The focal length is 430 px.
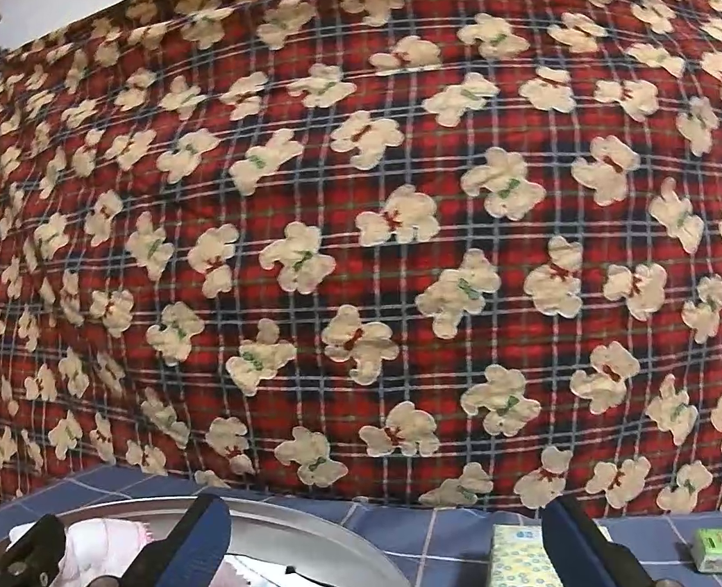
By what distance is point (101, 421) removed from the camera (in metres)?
0.51

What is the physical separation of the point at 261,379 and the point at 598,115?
446 mm

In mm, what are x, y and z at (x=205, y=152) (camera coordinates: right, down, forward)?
(-178, -169, 453)

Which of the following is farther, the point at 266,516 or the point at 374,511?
the point at 374,511

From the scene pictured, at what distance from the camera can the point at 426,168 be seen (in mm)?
397

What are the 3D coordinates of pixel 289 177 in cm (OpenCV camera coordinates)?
(-7.2, -12.0, 42.0)

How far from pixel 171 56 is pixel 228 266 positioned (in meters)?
0.34

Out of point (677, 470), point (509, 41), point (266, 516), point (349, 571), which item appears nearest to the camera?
point (349, 571)

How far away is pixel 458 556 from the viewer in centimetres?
30.3

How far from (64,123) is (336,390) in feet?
1.95

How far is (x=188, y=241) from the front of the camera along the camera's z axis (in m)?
0.45

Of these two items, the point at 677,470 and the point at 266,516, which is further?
the point at 677,470

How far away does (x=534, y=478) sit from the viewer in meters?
0.38

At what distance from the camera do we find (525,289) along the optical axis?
0.38 metres

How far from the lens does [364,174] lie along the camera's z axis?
408mm

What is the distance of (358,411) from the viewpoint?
0.40 metres

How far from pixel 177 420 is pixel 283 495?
15.5 centimetres

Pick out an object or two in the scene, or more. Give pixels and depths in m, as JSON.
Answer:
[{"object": "round metal tin", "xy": [380, 569], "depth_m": 0.201}]
